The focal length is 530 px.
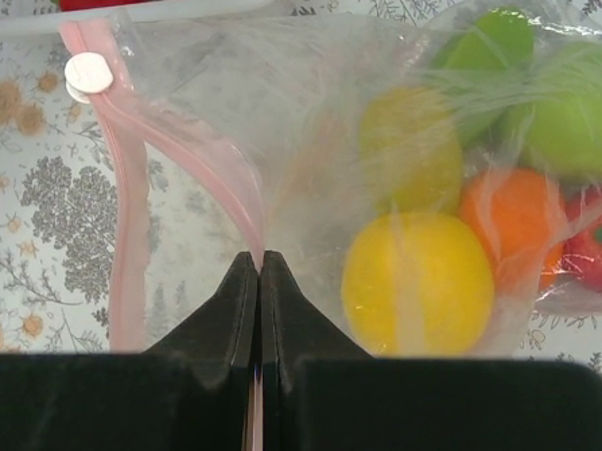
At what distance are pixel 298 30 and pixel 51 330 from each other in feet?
1.07

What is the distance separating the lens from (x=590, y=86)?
1.067 ft

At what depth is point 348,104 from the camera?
389mm

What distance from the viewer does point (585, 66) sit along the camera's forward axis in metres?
0.34

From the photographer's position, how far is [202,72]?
0.42 meters

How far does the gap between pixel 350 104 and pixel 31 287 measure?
318 mm

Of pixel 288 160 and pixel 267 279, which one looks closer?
pixel 267 279

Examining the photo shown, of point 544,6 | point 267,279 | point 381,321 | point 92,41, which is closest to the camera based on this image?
point 267,279

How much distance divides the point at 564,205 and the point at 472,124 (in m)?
0.07

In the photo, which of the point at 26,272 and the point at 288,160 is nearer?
the point at 288,160

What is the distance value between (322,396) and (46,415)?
0.02 metres

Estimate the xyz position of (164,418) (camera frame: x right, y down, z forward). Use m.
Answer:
(-0.009, 0.012, 0.033)

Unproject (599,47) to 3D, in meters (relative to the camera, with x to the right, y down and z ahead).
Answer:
(0.192, -0.114, 0.344)

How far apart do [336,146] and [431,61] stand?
0.09 m

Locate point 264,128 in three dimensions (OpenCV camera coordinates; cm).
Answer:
(-2.8, -7.5, 40.6)

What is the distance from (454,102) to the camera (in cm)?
35.3

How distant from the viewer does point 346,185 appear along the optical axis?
367 millimetres

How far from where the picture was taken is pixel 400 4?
1.269 ft

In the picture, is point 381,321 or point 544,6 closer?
point 381,321

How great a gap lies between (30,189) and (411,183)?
342 millimetres

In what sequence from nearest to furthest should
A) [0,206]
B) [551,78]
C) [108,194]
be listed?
[551,78] < [108,194] < [0,206]

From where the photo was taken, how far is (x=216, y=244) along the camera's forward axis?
0.41 m

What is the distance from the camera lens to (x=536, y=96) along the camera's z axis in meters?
0.33
